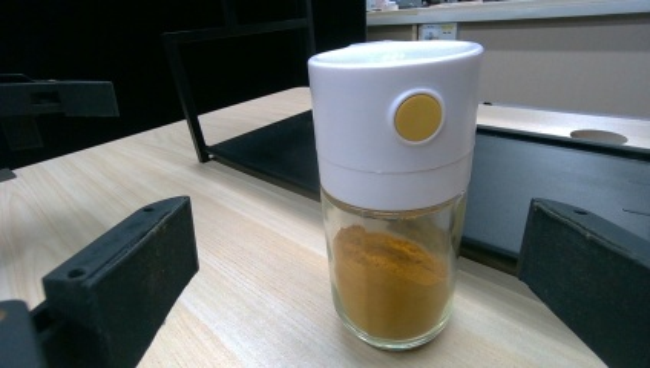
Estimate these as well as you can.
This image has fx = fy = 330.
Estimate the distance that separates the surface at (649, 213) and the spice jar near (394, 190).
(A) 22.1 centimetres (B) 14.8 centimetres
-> (A) 22.1 centimetres
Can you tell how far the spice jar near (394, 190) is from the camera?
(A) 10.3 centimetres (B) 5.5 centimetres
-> (A) 10.3 centimetres
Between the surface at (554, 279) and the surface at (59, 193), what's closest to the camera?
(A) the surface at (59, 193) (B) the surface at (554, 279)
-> (B) the surface at (554, 279)
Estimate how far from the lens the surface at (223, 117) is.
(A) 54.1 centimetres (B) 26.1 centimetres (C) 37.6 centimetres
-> (A) 54.1 centimetres
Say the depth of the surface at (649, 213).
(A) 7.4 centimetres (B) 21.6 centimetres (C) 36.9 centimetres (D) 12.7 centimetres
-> (B) 21.6 centimetres
